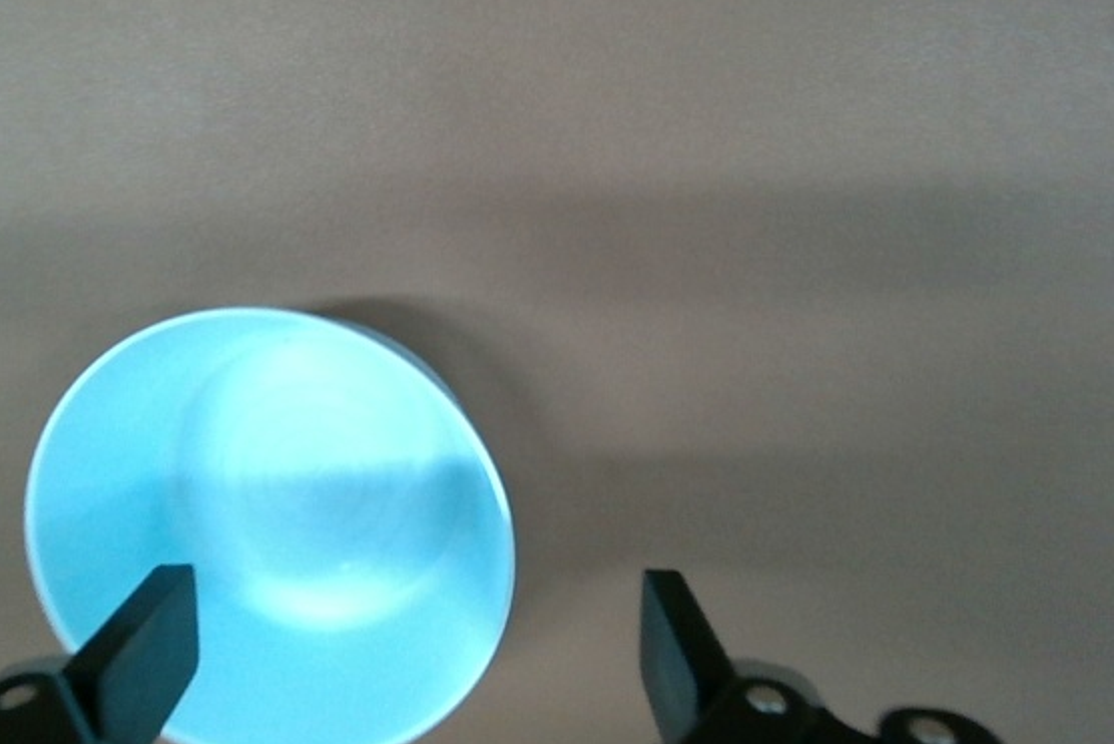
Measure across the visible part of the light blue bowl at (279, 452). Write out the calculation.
Physical span ≈ 11.9 cm
Opposite edges: (90, 365), (461, 699)
Apparent span = √((461 - 90)² + (699 - 365)²) = 499 px
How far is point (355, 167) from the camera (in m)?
0.21
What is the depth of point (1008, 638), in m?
0.22
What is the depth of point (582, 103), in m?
0.20
